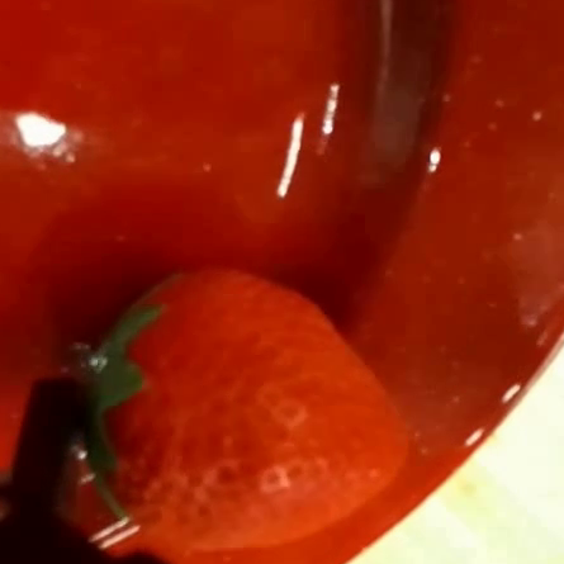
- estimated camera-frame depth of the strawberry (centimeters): 14
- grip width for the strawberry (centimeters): 5
